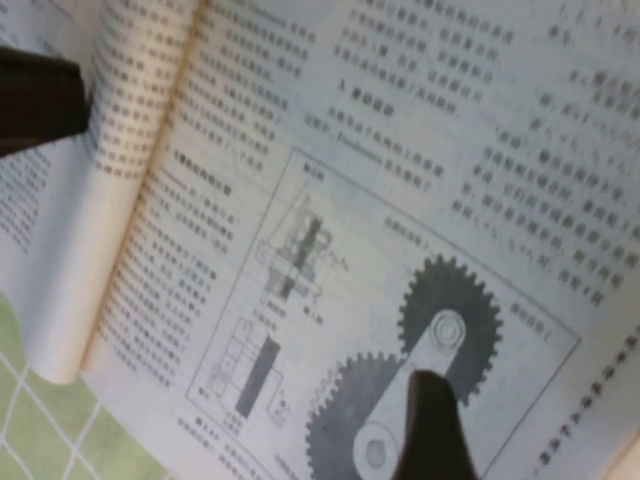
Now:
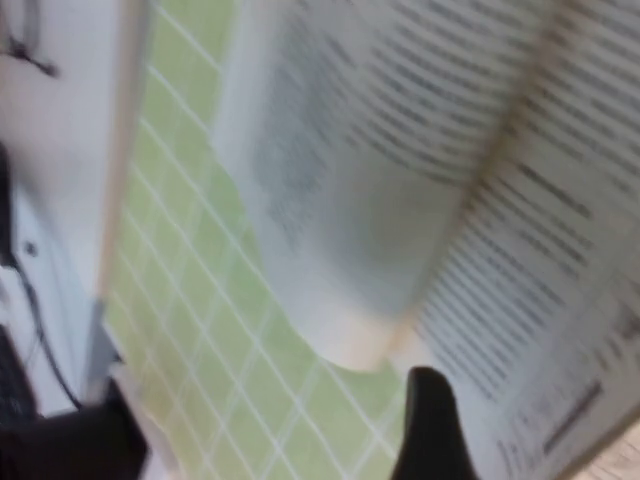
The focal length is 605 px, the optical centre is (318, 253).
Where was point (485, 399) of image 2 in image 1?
[162, 388]
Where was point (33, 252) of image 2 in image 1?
out of view
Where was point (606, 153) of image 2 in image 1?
[239, 135]
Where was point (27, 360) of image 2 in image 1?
out of view
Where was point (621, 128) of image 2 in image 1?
[248, 111]
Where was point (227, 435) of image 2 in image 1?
out of view
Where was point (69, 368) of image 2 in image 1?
out of view
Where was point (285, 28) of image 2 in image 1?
out of view
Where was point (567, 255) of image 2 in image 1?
[218, 232]
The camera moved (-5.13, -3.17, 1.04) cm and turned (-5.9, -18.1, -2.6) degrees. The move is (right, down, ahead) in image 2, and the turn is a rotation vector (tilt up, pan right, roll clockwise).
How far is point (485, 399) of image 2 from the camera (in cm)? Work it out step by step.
In image 1: (162, 388)
Lens distortion: small
Corrected for the turn = (162, 388) rotated by (5.9, 18.1, 2.6) degrees = (353, 318)
Disparity in x = 353 − 485 = -132 px
Pixels from centre = 353 − 318 = 35 px
Depth = (focal length × move right − pixels from centre × move ahead) ÷ disparity = (605 × (-5.13) − 35 × 1.04) ÷ (-132) = (-3103.65 − 36.4) ÷ (-132) = -3140.05 ÷ (-132) = 23.8 cm
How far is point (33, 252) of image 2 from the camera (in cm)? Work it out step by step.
In image 1: out of view, so can't triangulate
Depth by eye ≈ 67.4 cm
